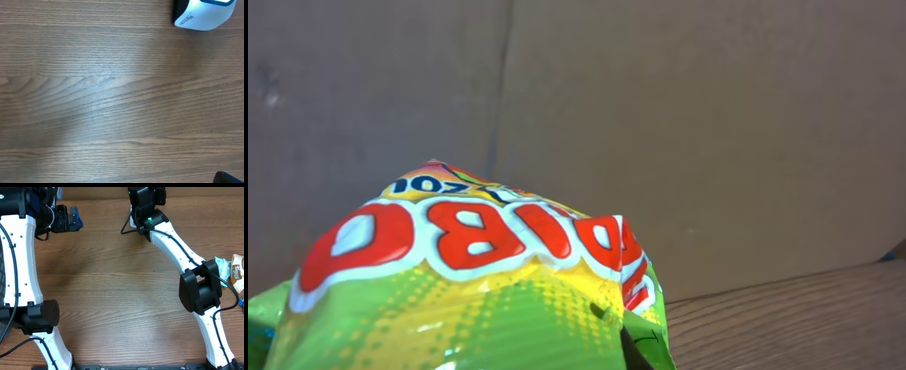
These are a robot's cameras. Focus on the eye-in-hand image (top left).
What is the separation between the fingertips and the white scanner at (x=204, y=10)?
36.6 centimeters
